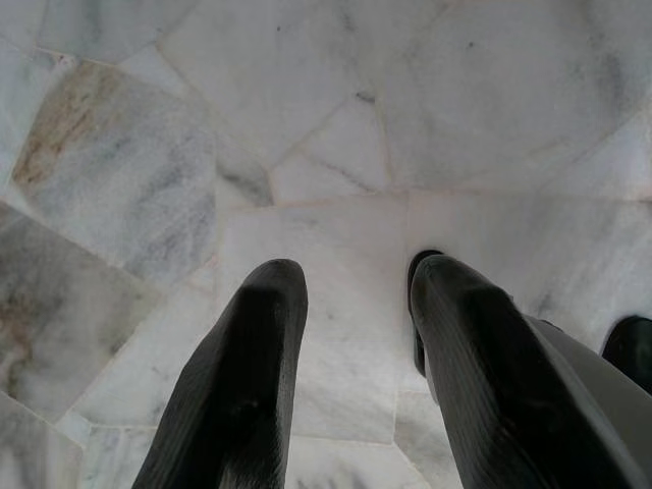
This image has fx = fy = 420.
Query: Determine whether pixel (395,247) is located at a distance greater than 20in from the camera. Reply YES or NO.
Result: YES
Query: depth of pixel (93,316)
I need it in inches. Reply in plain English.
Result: Looks like 30.0in.
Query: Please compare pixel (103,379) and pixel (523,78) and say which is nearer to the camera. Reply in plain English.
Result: Pretty sure it's pixel (523,78).
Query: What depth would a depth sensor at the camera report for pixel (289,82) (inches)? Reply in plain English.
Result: About 27.5in.
